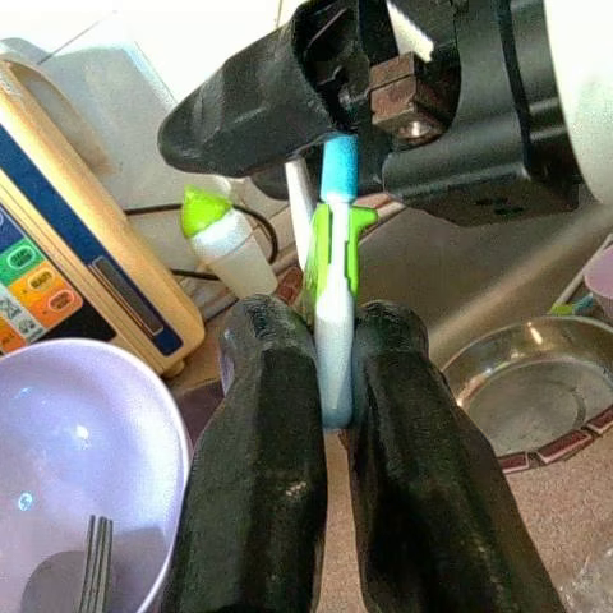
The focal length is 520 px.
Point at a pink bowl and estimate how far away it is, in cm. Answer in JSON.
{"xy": [63, 433], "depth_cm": 26.1}
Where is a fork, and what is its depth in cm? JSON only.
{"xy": [100, 526], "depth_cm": 21.8}
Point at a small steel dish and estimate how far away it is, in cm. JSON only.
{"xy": [534, 379], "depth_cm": 39.3}
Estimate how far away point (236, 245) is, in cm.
43.0
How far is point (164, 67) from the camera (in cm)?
48.0
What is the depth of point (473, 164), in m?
0.085
